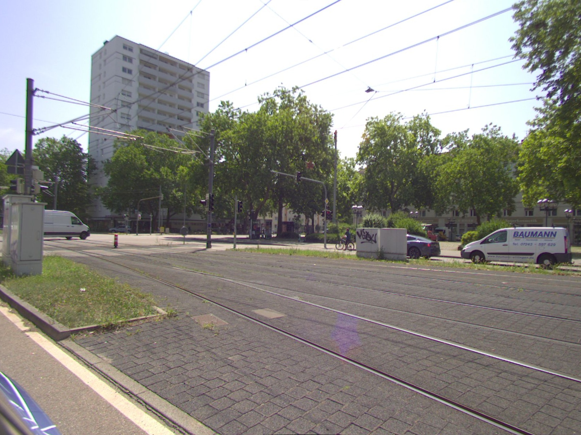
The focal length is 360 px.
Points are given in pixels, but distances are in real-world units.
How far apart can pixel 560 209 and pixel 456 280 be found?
7238cm

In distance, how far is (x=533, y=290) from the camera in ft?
27.8

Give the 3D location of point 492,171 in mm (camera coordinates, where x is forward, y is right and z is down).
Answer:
(50863, 29136, -6437)

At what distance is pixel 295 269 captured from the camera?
12173 mm

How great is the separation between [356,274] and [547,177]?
79.8ft

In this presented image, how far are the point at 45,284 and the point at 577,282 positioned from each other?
1337 cm

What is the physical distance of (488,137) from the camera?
56501 mm

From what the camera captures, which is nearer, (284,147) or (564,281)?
(564,281)

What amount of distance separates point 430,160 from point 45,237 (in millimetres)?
58079

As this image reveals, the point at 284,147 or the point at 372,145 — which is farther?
the point at 372,145

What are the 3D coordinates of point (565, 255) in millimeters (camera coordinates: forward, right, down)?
(15642, 12270, 1651)

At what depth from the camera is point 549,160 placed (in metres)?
26.7

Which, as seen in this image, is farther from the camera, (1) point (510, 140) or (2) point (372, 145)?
(2) point (372, 145)

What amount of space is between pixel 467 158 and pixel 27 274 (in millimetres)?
52379

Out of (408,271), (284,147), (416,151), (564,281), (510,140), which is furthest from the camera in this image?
(416,151)

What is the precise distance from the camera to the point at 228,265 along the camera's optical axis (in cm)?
1309

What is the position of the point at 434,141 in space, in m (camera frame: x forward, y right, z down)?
(67.21, 27.14, -14.03)

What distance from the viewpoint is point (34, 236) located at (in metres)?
9.22

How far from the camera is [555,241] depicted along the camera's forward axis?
15960 millimetres

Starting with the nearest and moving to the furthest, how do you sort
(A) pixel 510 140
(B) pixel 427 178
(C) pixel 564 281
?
1. (C) pixel 564 281
2. (A) pixel 510 140
3. (B) pixel 427 178

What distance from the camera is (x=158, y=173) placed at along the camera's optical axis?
72955 mm

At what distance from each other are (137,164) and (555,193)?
72.9 metres

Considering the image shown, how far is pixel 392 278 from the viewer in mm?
10241
